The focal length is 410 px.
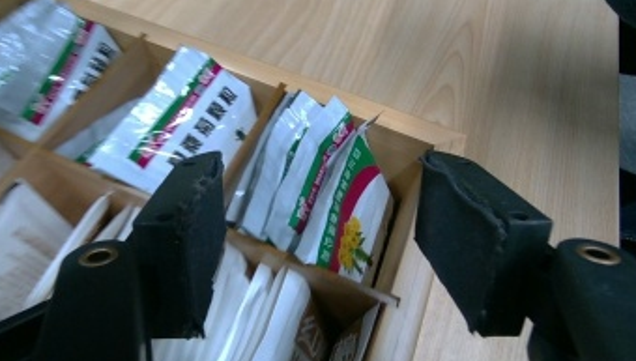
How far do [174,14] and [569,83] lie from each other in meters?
0.299

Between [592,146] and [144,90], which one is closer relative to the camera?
[144,90]

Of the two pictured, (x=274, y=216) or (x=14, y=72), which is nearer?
(x=274, y=216)

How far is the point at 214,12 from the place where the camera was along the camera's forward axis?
0.310m

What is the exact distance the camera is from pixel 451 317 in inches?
8.06

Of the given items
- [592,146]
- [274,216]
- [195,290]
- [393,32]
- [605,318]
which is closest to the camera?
[605,318]

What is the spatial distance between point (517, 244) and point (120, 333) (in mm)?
67

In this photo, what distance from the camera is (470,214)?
8.3 cm

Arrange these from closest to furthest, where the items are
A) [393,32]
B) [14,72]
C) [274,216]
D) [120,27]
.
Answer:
[274,216]
[14,72]
[120,27]
[393,32]

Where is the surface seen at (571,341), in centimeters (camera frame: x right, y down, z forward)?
(4.0, 2.6, 6.6)

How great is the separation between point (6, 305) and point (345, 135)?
141 mm

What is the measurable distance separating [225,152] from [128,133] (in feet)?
0.124

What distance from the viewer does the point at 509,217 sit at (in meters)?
0.074

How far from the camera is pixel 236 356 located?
11.9cm

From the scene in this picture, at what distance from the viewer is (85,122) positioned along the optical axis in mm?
163

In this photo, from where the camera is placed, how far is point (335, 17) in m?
0.323

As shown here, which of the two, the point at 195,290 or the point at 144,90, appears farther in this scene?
the point at 144,90

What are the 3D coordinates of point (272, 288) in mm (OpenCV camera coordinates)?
(-15, 36, 131)

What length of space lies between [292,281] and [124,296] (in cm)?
7.6

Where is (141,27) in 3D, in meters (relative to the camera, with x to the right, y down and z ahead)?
(-0.082, -0.071, 0.186)

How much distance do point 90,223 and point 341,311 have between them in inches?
3.79

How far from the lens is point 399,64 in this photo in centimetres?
30.2

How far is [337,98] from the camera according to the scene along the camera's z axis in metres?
0.168
